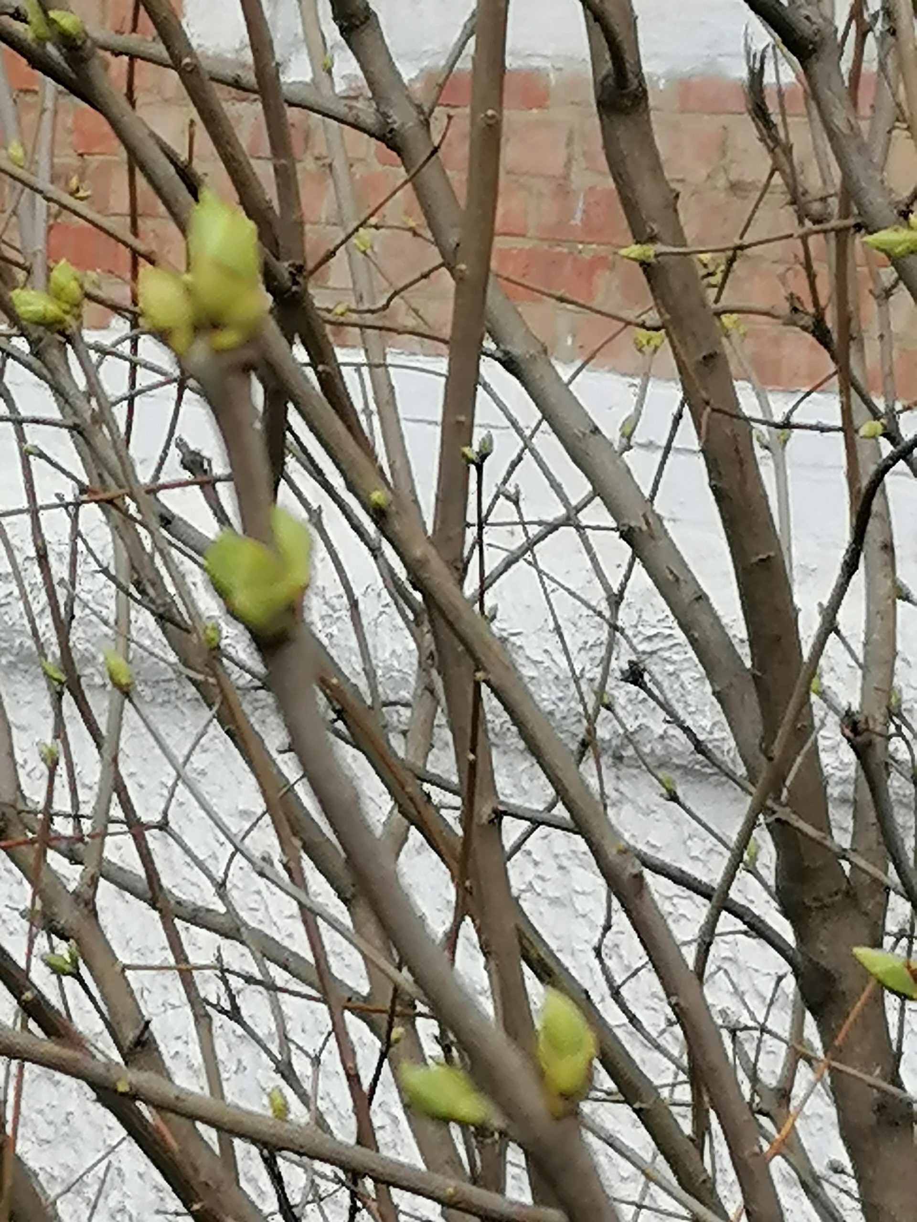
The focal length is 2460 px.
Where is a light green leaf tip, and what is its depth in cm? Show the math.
Location: (444, 1094)
Edges: (399, 1072), (492, 1116)
Span in the image = sqrt((492 - 399)^2 + (1116 - 1072)^2) = 103 px
Physical span: about 1.7 cm
Distance = focal length * physical span / span in the image = 2460 * 1.7 / 103 = 40.6 cm
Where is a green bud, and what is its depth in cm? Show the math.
Location: (225, 268)
Edges: (209, 190), (236, 345)
Span in the image = sqrt((236 - 209)^2 + (345 - 190)^2) = 157 px
Physical span: about 2.0 cm
Distance = focal length * physical span / span in the image = 2460 * 2.0 / 157 = 31.3 cm
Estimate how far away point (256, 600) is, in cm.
30.7
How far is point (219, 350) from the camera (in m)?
0.30
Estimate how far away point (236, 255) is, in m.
0.31
